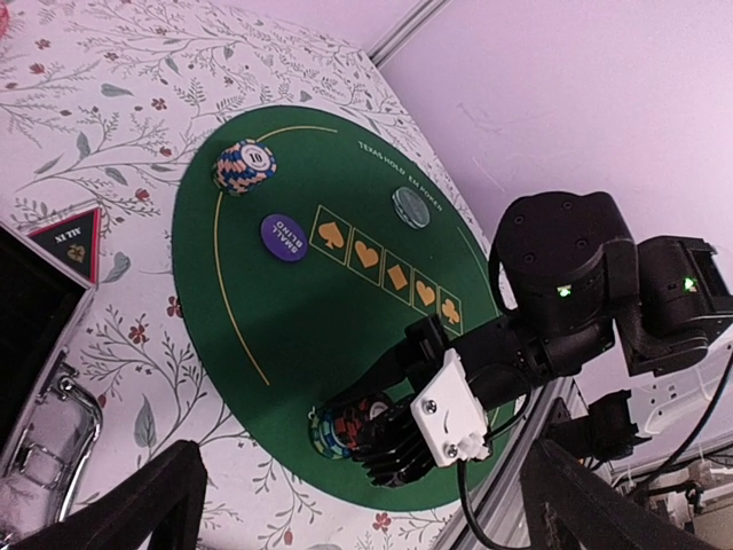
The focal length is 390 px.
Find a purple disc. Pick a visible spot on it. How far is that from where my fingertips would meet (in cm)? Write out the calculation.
Where the fingertips would meet: at (364, 467), depth: about 9.4 cm
Purple disc: at (283, 237), depth: about 33.4 cm
Forward = object depth - fingertip depth = 33.4 - 9.4 = 24.0 cm
Right of the fingertips: about -7.0 cm
Down from the fingertips: about -7.9 cm
Distance = sqrt(forward^2 + right^2 + down^2) = sqrt(24.0^2 + (-7.0)^2 + (-7.9)^2) = 26.2 cm
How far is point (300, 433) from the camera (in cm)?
26.2
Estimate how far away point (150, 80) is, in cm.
31.3
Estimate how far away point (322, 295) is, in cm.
33.9
